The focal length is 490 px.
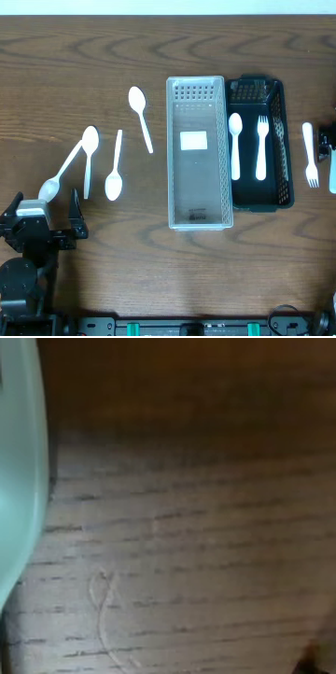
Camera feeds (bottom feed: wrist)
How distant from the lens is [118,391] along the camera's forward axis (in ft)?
0.203

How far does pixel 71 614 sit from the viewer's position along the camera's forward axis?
0.083 meters

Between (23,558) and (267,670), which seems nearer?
(23,558)

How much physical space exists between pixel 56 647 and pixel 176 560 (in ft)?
0.093

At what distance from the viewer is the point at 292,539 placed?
80 millimetres

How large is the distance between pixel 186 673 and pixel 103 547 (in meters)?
0.035

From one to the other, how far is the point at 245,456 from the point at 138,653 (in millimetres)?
42

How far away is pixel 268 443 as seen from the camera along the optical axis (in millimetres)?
70

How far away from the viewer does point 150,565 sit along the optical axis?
0.260 ft

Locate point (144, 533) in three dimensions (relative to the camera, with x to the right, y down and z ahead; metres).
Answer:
(-0.004, 0.004, 0.075)

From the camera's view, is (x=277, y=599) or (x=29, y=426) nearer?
(x=29, y=426)

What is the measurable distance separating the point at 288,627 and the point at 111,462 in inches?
1.82

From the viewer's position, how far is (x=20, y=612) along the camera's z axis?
0.266 ft

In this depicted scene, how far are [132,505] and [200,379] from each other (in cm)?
2.0

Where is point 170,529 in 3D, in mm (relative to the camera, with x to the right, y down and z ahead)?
(0, 4, 76)

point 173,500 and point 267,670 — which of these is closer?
point 173,500

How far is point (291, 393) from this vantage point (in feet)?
0.218

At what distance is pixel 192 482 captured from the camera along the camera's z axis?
2.82 inches

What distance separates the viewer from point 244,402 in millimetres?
66

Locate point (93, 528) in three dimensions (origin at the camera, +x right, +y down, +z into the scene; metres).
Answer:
(-0.011, 0.003, 0.073)
